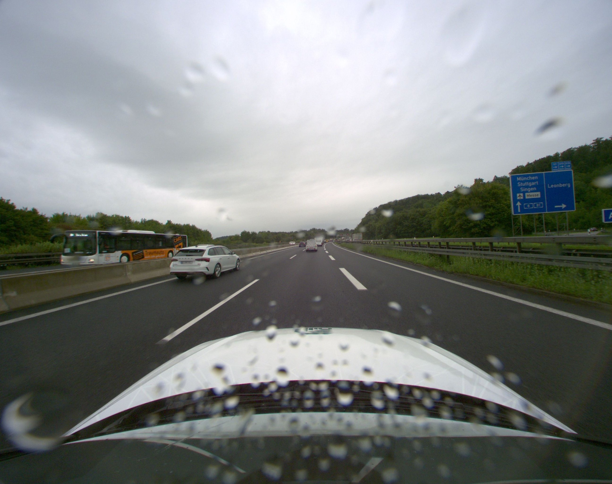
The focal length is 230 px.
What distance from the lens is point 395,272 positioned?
11.1 m

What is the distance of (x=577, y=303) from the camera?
216 inches

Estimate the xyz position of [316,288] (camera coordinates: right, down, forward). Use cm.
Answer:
(19, 155, 750)

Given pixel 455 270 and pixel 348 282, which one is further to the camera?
pixel 455 270

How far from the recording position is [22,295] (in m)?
5.80

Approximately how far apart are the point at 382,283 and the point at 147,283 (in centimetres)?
903

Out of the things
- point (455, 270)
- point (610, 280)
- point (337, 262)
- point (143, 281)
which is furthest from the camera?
point (337, 262)

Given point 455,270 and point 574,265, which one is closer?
point 574,265

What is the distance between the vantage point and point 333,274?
34.0ft

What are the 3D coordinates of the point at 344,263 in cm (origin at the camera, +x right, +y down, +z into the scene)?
(232, 155, 1578)

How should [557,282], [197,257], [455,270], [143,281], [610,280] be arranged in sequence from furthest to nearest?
[455,270], [143,281], [197,257], [557,282], [610,280]

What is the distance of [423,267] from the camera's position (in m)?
13.4

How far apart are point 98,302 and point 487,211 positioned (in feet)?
165

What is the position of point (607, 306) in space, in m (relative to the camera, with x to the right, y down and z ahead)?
(6.46, 1.41, 4.98)

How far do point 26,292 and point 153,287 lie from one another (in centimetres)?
291

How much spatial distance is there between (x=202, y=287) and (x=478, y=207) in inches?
1867

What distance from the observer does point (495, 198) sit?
135ft

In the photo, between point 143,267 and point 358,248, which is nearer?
point 143,267

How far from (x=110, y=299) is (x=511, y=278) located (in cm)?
1235

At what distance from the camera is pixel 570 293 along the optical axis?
579 centimetres

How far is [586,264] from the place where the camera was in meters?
5.95

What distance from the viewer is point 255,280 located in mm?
9311

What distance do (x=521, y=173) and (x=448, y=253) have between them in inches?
762
